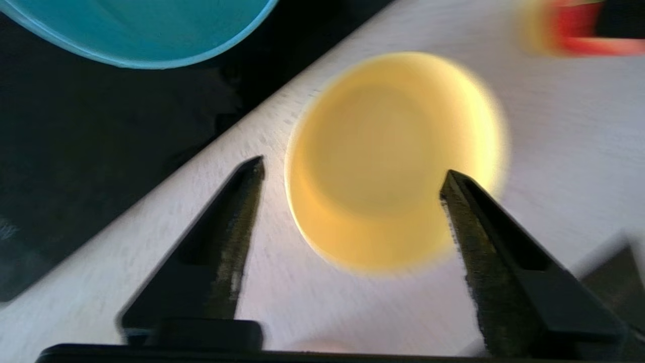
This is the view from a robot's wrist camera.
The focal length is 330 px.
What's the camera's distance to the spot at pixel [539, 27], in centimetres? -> 22.6 centimetres
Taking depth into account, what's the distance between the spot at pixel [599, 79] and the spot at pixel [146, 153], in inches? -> 13.5 inches
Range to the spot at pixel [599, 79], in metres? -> 0.265 metres
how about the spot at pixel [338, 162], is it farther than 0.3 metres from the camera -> No
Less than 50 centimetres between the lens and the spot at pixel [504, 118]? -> Yes
